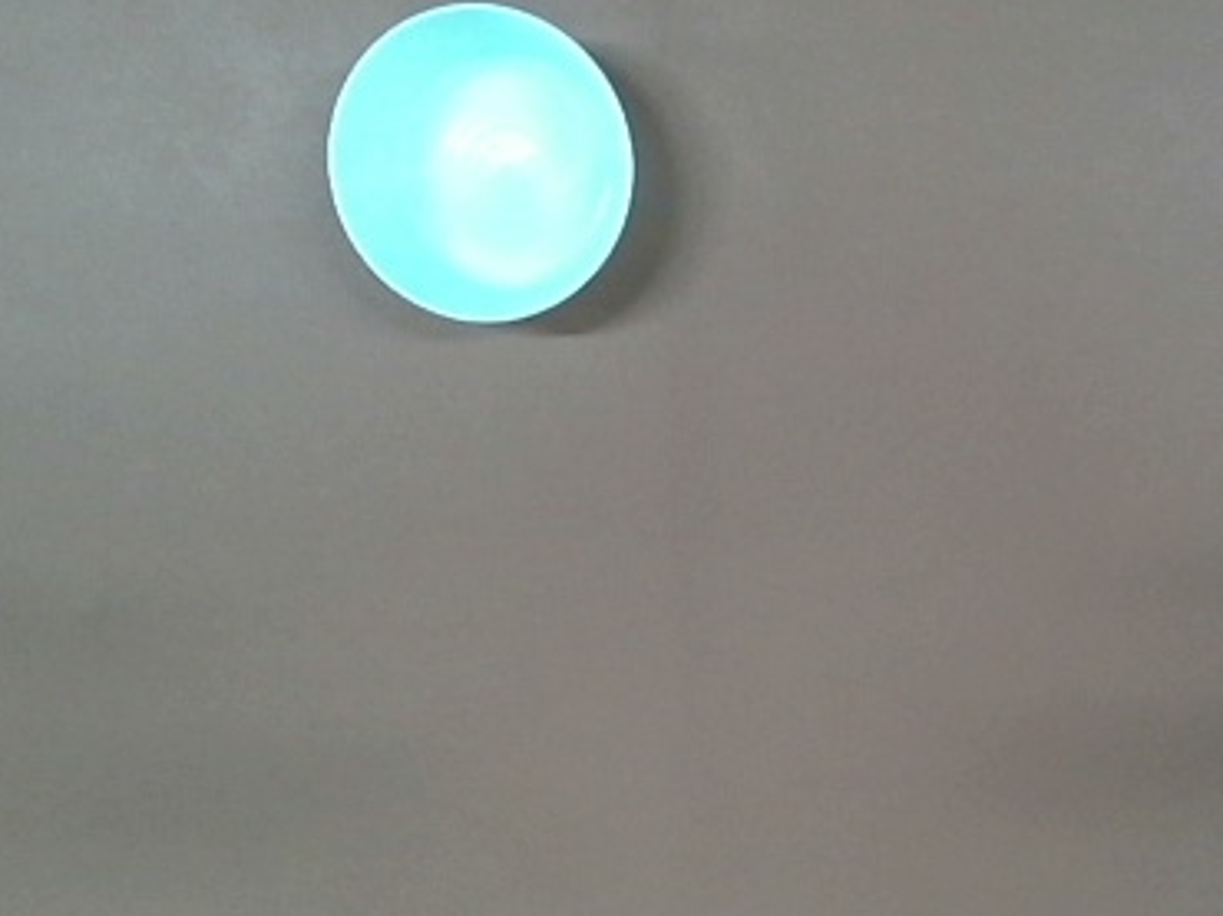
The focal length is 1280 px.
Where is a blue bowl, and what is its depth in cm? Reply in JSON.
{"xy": [484, 170], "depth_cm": 53.6}
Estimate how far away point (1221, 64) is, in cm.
52.1
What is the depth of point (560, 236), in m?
0.539
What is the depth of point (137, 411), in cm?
56.4
